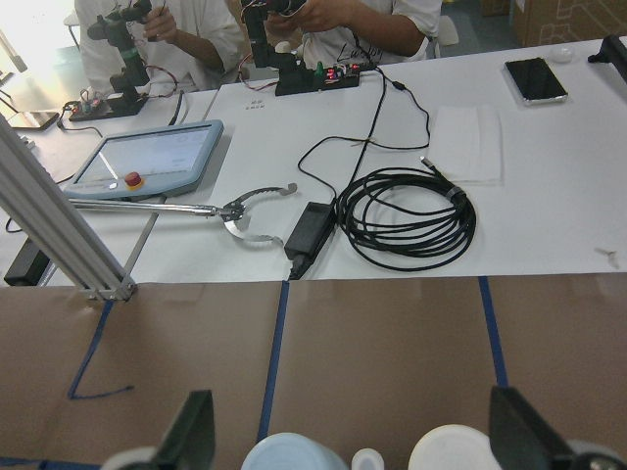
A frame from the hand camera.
From the fingertips, the distance to the white cup at (284,450) comes to 14.9 cm.
